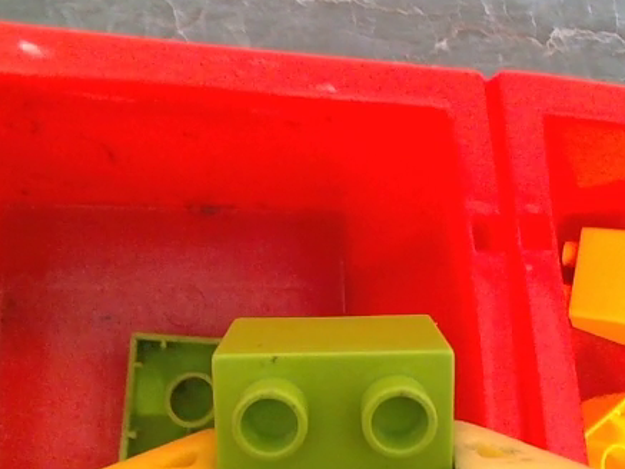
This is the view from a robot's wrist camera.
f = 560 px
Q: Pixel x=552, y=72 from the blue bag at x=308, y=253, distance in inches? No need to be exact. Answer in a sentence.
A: I can't see the blue bag here.
Q: Give the range difference of pixel x=170, y=152 relative to pixel x=472, y=398. [inches] No need to be exact. Answer in a sentence.
A: That's about 1 inch.
Q: At what distance from the camera does pixel x=329, y=385 appear in inches? No need to be exact. Tell me briefly.
A: Depth: 3 inches.
Q: Find a held green brick. Give the pixel, then the depth in inches.
A: x=332, y=452, 3 inches
